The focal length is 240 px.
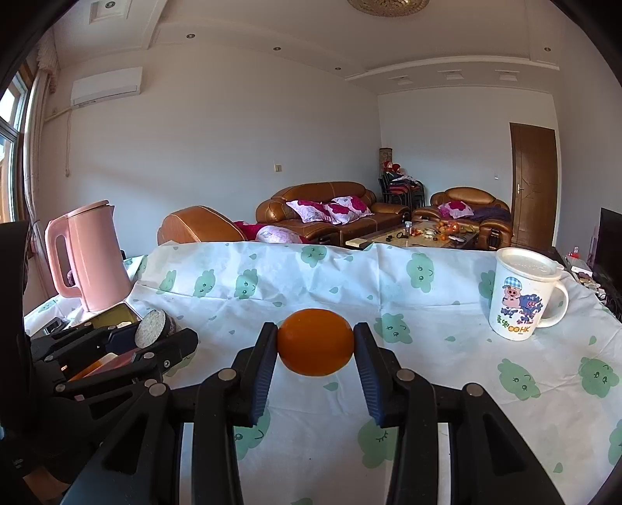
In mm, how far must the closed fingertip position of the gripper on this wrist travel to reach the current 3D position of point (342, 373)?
114

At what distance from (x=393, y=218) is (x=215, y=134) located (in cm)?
250.5

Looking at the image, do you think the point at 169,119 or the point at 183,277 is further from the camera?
the point at 169,119

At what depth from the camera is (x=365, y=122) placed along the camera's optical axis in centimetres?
378.1

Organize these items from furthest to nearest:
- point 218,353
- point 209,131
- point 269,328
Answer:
1. point 209,131
2. point 218,353
3. point 269,328

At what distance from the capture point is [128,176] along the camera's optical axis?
1.69m

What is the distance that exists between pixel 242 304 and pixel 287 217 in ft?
7.53

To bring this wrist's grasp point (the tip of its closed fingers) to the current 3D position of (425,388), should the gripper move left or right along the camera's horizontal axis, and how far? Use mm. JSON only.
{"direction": "right", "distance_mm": 36}

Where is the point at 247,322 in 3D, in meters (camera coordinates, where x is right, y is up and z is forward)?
(-0.090, -0.074, 0.309)

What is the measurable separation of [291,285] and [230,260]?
136 millimetres

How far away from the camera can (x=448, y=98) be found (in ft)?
9.66

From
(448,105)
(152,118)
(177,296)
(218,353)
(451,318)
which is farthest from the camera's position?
(448,105)

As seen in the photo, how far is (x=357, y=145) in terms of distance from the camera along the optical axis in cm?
375.8

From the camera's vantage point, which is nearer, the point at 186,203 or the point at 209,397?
the point at 209,397

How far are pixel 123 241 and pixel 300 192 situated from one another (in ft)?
7.03

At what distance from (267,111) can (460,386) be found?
10.696ft

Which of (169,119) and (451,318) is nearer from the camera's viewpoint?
(451,318)

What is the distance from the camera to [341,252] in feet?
1.27

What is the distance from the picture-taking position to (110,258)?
0.36 meters

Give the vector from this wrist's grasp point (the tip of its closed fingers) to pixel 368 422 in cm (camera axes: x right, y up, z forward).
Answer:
(4.2, -8.6, 2.8)

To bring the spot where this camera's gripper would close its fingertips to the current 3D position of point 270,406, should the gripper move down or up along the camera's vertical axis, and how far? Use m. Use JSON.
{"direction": "down", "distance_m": 0.086}

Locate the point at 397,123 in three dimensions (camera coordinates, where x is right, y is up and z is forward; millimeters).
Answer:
(1622, 2812, 3830)

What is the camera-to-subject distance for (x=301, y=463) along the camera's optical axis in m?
0.13

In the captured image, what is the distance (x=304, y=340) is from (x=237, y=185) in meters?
2.77

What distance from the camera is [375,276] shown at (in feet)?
1.16

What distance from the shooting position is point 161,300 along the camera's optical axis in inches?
14.65

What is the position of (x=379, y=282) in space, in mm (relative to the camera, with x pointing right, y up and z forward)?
(98, -22, 349)
